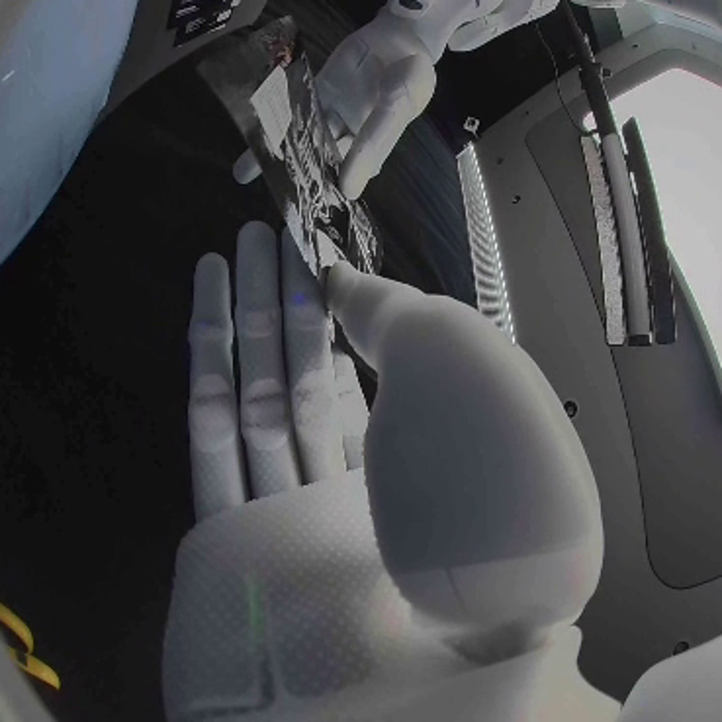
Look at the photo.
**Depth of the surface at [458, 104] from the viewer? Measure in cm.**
207.1 cm

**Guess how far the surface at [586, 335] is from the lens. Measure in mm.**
1056 mm

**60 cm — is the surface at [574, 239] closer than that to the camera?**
no

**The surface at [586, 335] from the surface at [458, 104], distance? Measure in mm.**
2287 mm

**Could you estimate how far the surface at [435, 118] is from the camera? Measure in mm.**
2212 mm

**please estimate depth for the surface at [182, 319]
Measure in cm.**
53.4 cm

